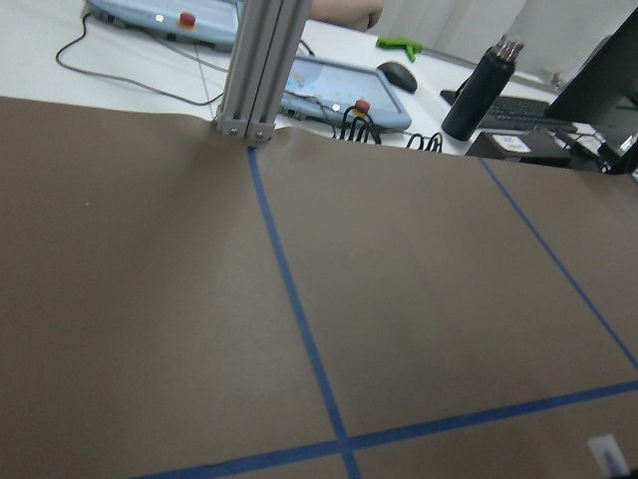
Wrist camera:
To grasp the black bottle at (494, 69), the gripper must open about 7 cm.
